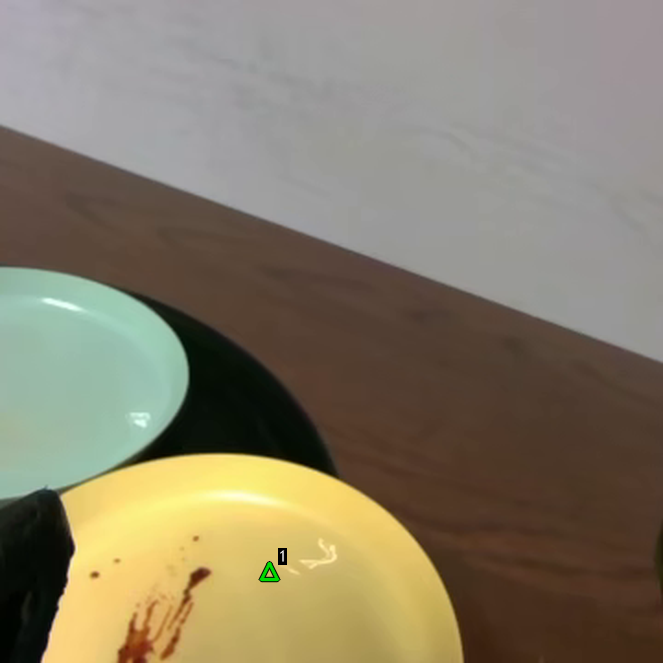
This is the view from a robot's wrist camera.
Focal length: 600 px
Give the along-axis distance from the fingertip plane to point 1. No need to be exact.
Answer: 4 in
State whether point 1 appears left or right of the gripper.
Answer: left
